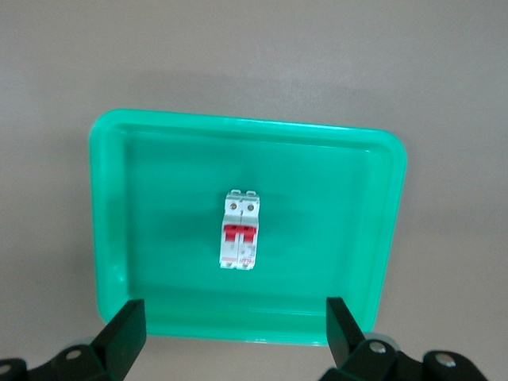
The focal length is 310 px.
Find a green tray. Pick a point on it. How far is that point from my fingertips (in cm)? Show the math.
Where the fingertips would meet: pixel (235, 303), depth ≈ 16.4 cm
Green tray: pixel (327, 182), depth ≈ 35.3 cm
Ahead = object depth − fingertip depth = 35.3 − 16.4 = 18.9 cm
Right of the fingertips ≈ 9.3 cm
Down from the fingertips ≈ -7.1 cm
Straight-line distance = √(ahead² + right² + down²) = √(18.9² + 9.3² + (-7.1)²) = 22.2 cm
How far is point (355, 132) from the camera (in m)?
0.317
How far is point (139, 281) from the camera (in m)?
0.382
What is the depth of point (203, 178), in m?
0.351
